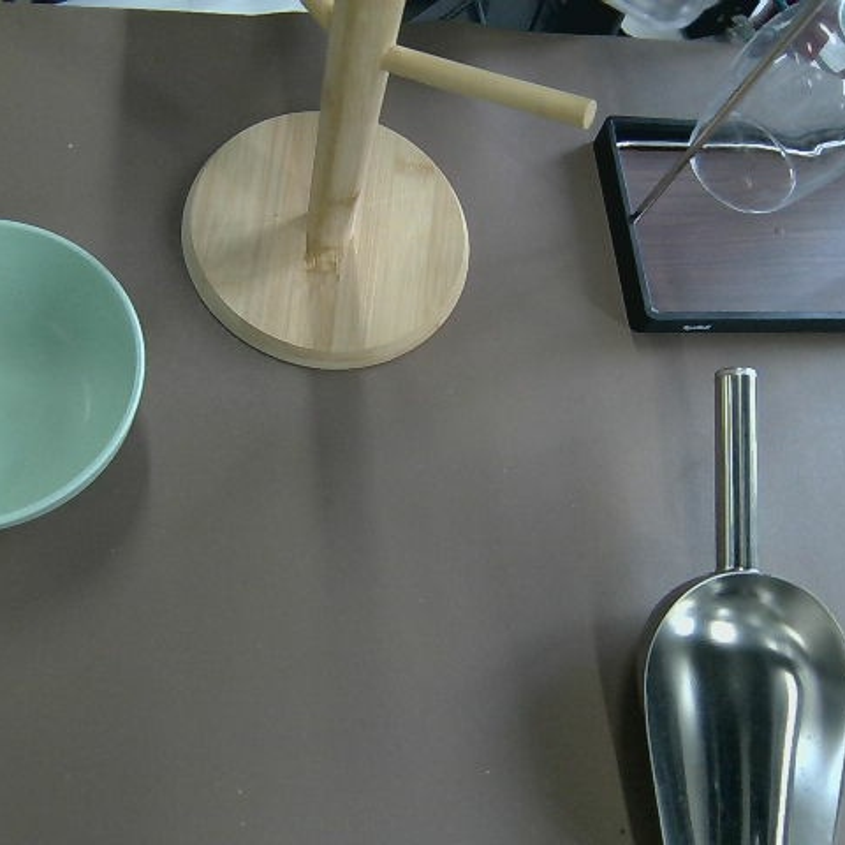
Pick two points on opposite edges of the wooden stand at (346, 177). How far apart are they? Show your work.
Real size ~ 13.1 cm
Opposite edges: (258, 123), (467, 251)
Size in the image = sqrt((467 - 258)**2 + (251 - 123)**2) = 245 px
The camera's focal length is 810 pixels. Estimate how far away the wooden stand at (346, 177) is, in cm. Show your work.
Distance = focal length * real size / size in the image = 810 * 13.1 / 245 = 43.3 cm
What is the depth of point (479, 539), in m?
0.387
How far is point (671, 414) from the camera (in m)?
0.428
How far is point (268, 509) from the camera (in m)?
0.376
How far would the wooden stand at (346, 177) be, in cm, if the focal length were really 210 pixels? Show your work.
Distance = focal length * real size / size in the image = 210 * 13.1 / 245 = 11.2 cm
